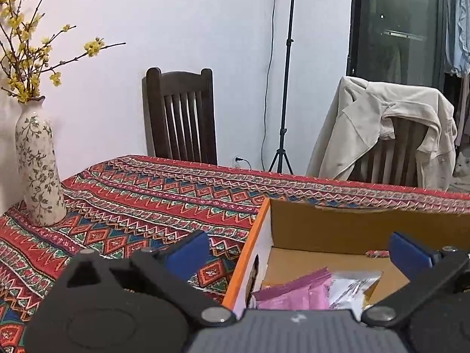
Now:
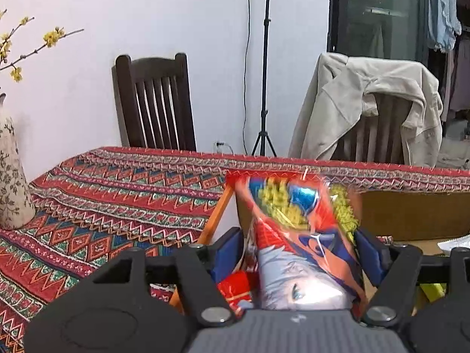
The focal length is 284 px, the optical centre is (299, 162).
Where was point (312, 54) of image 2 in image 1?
[331, 73]
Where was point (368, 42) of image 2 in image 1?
[386, 65]
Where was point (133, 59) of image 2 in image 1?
[162, 72]
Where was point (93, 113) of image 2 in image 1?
[122, 121]
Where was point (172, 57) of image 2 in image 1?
[199, 72]
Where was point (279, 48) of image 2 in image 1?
[300, 69]
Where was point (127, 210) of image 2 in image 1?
[161, 217]
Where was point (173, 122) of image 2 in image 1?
[197, 136]
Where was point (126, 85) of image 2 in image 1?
[155, 97]
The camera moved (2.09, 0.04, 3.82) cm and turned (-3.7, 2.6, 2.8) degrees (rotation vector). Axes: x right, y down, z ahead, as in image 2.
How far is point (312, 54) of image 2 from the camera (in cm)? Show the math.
In image 1: (331, 73)
Lens distortion: too large to triangulate
Depth by eye ~ 169.2 cm
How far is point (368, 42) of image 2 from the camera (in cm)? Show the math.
In image 1: (386, 65)
Lens distortion: too large to triangulate
Depth by eye ~ 179.7 cm
